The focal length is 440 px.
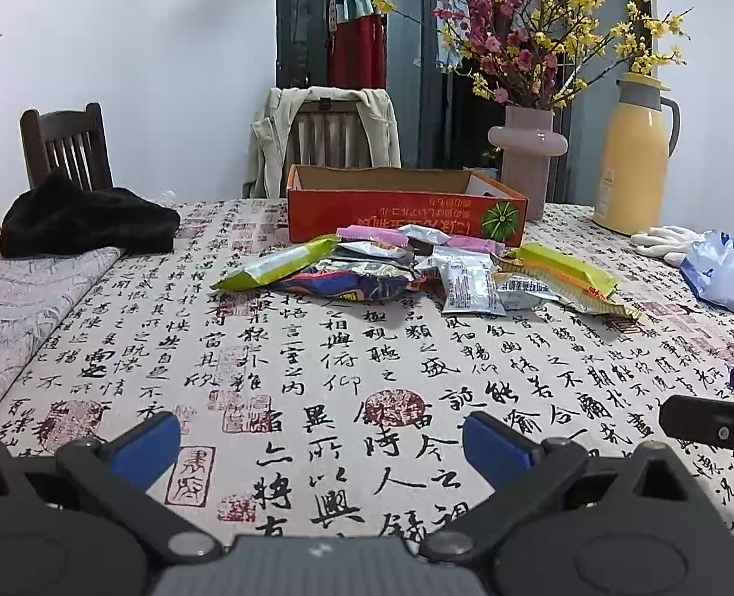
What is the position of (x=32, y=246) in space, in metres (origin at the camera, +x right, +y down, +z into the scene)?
(-0.423, -0.069, 0.447)

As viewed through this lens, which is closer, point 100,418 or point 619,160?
point 100,418

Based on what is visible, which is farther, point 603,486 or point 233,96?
point 233,96

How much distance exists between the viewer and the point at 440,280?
1.429 ft

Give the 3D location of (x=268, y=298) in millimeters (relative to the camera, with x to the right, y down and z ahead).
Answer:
(-91, 1, 406)

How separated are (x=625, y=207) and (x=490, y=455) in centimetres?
76.4

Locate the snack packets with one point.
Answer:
(418,268)

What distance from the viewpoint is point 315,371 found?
1.009 feet

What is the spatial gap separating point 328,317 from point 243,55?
182.0 centimetres

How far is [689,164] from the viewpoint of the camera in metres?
2.25

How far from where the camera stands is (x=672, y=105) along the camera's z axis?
2.156 feet

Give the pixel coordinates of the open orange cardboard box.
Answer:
(403, 208)

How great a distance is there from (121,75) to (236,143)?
2.205 ft

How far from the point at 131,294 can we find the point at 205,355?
151 mm

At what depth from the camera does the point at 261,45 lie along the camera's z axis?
1745 millimetres

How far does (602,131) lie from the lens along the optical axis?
2.34m

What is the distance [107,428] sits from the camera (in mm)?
230

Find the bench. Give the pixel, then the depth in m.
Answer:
(389,387), 0.296 m

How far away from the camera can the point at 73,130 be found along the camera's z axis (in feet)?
2.99

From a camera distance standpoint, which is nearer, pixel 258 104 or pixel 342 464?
pixel 342 464
